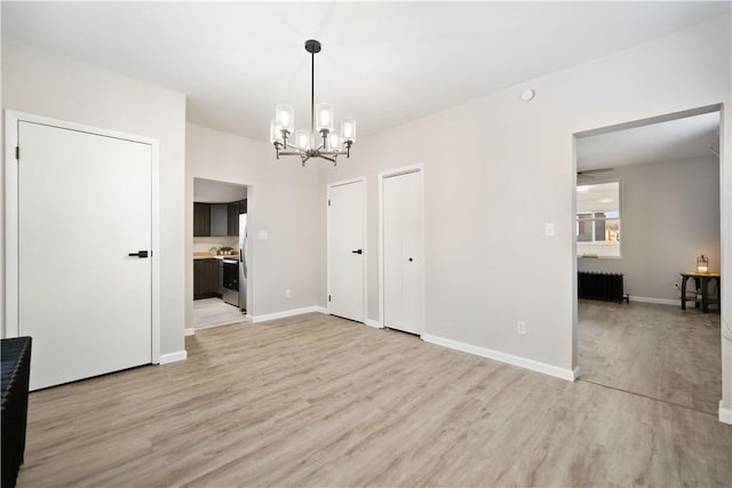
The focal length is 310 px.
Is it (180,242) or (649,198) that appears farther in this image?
(649,198)

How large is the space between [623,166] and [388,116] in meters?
5.44

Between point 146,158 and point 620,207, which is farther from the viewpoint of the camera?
point 620,207

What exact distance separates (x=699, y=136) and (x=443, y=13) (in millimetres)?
4807

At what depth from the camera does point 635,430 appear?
195 centimetres

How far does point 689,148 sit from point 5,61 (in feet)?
27.2

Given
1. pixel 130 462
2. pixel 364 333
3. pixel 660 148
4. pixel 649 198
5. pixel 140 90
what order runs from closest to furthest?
pixel 130 462, pixel 140 90, pixel 364 333, pixel 660 148, pixel 649 198

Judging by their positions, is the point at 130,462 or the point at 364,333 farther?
the point at 364,333

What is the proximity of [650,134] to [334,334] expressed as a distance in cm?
511

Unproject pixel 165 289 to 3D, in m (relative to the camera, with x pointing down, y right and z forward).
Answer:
(0.45, -1.96, 3.02)

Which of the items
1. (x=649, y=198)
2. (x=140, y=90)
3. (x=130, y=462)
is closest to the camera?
(x=130, y=462)

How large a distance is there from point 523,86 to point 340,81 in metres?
1.75

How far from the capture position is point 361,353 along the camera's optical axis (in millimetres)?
3289

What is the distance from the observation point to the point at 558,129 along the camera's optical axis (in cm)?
275

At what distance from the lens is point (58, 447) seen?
1.78m

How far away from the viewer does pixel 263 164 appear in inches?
184

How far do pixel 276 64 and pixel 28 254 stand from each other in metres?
2.47

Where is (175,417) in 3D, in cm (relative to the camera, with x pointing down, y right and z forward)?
(118, -129, 209)

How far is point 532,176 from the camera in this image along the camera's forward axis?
9.54 ft

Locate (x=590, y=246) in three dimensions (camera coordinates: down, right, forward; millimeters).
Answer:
(50, 4955, 6812)

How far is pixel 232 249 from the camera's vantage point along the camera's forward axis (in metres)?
7.43

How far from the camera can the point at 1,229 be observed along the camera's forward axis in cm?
229

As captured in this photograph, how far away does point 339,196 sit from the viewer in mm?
4887
